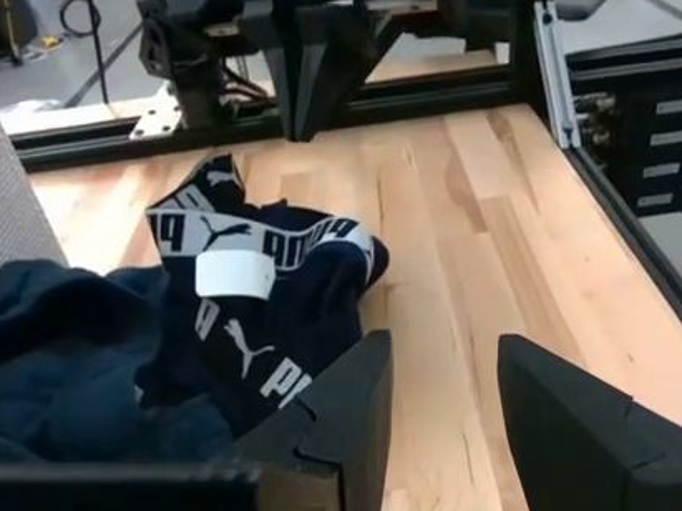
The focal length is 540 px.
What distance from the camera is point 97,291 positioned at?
1.044 ft

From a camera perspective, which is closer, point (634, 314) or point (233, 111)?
point (634, 314)

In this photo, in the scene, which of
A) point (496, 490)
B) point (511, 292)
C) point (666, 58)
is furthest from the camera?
point (666, 58)

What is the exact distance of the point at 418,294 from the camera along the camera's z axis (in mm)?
381

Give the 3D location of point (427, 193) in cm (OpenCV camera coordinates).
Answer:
(7.8, -5.5, 47.6)

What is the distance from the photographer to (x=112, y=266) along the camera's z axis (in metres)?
0.469

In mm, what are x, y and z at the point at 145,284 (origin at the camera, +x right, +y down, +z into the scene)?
(-144, 22, 415)

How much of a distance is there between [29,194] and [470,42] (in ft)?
1.700

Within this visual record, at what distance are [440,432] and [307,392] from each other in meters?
0.240

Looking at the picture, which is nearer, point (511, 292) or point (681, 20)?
point (511, 292)

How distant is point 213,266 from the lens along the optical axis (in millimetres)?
336

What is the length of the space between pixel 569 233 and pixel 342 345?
21.2cm

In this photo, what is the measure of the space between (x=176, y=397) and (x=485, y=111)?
1.440 feet

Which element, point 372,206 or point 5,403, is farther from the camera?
point 372,206

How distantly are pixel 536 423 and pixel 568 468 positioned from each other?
0.011m

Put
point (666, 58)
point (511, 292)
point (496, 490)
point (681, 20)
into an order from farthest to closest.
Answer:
point (681, 20) → point (666, 58) → point (511, 292) → point (496, 490)

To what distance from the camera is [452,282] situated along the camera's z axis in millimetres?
384

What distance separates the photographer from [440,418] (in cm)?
30.1

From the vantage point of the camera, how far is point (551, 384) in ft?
0.252

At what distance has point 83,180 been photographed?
23.54 inches

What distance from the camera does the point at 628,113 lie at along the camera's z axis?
58.3 centimetres

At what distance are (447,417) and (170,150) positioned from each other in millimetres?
448

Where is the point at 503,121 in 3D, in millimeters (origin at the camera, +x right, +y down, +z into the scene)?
(173, -142, 557)
